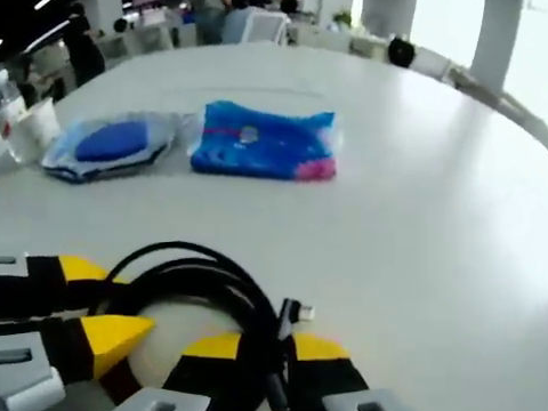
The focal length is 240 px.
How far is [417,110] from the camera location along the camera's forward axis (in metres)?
0.399

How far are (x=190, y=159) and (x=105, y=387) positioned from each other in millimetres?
192

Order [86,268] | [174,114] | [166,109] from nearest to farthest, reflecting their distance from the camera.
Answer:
[86,268] < [174,114] < [166,109]

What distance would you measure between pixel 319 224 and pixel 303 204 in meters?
0.022

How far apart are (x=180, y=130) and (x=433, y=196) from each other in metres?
0.268

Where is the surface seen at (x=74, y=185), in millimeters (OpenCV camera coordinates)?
(-216, -28, 198)

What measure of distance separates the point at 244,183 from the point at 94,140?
0.211 m

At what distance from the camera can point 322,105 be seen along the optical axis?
33.8cm

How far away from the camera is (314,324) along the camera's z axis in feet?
0.409

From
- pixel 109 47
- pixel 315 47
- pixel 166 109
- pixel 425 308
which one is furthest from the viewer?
pixel 315 47

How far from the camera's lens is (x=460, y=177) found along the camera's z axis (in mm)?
247

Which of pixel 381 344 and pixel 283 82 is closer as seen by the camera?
pixel 381 344

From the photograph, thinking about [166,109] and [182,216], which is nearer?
[182,216]

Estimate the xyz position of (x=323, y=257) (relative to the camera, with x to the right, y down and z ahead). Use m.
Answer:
(0.034, 0.034, 0.157)

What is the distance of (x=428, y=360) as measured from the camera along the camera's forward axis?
105 millimetres

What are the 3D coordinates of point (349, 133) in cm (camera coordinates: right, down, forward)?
(9.5, -9.1, 28.3)

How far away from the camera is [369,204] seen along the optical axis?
0.642 ft

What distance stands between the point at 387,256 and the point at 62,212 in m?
0.294

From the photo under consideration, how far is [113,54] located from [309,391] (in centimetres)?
312.2

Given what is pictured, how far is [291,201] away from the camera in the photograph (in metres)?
0.192

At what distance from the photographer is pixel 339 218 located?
0.598ft

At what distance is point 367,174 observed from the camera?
0.226 meters

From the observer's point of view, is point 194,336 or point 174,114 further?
point 174,114
